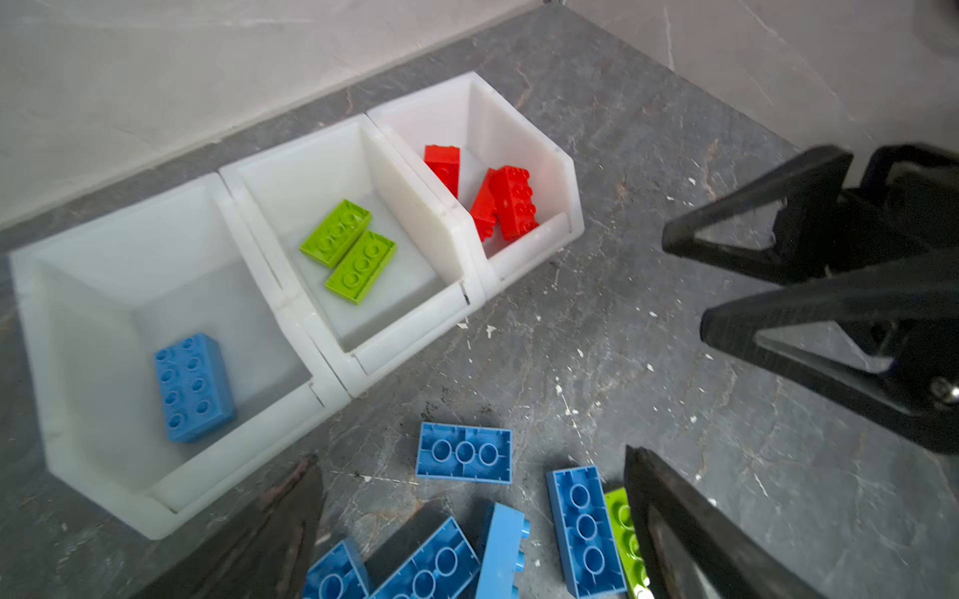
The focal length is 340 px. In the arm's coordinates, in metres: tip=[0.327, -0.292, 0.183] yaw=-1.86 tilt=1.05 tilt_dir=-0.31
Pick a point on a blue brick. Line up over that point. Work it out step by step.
Blue brick: pixel (461, 452)
Spot straight below the gripper: (464, 504)
Error right in the image ≈ -0.003 m
Error up in the image ≈ 0.029 m
Image right, in the arm's axes = (cos(yaw), sin(yaw)) = (cos(-1.86), sin(-1.86)) = (-0.285, -0.958)
Image up, in the arm's axes = (-sin(yaw), cos(yaw)) = (0.958, -0.285)
Move = error right × image right + error up × image up = -0.003 × (-0.285, -0.958) + 0.029 × (0.958, -0.285) = (0.029, -0.005) m
Target = tip + move = (0.327, -0.292) + (0.029, -0.005) = (0.356, -0.297) m
Distance to move = √(0.029² + (-0.005)²) = 0.029 m
Already lined up (within 0.02 m)? 0.029 ≥ 0.02, so no
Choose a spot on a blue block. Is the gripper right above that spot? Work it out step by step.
Blue block: pixel (581, 514)
Spot straight below the gripper: (464, 504)
Error right in the image ≈ 0.076 m
Error up in the image ≈ -0.007 m
Image right, in the arm's axes = (cos(yaw), sin(yaw)) = (cos(-1.86), sin(-1.86)) = (-0.285, -0.958)
Image up, in the arm's axes = (-sin(yaw), cos(yaw)) = (0.958, -0.285)
Move = error right × image right + error up × image up = 0.076 × (-0.285, -0.958) + (-0.007) × (0.958, -0.285) = (-0.028, -0.071) m
Target = tip + move = (0.327, -0.292) + (-0.028, -0.071) = (0.299, -0.363) m
Distance to move = √((-0.028)² + (-0.071)²) = 0.076 m
Lined up (within 0.02 m)? 0.076 ≥ 0.02, so no
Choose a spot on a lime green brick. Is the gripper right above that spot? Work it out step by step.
Lime green brick: pixel (344, 225)
Spot straight below the gripper: (464, 504)
Error right in the image ≈ -0.116 m
Error up in the image ≈ 0.207 m
Image right, in the arm's axes = (cos(yaw), sin(yaw)) = (cos(-1.86), sin(-1.86)) = (-0.285, -0.958)
Image up, in the arm's axes = (-sin(yaw), cos(yaw)) = (0.958, -0.285)
Move = error right × image right + error up × image up = -0.116 × (-0.285, -0.958) + 0.207 × (0.958, -0.285) = (0.231, 0.052) m
Target = tip + move = (0.327, -0.292) + (0.231, 0.052) = (0.558, -0.240) m
Distance to move = √(0.231² + 0.052²) = 0.237 m
Lined up (within 0.02 m)? 0.237 ≥ 0.02, so no
